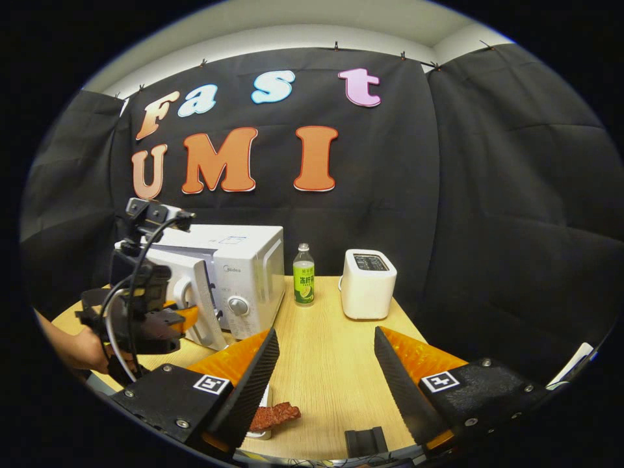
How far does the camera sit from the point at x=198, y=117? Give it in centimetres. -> 66.1 centimetres.
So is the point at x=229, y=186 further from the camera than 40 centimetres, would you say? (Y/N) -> Y.
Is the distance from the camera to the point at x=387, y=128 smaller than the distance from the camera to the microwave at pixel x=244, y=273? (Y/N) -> N.
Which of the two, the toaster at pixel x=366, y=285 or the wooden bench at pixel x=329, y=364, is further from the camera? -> The toaster.
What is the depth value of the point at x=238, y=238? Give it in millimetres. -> 453 millimetres.
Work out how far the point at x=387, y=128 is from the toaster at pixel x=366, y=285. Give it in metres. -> 0.675 metres.
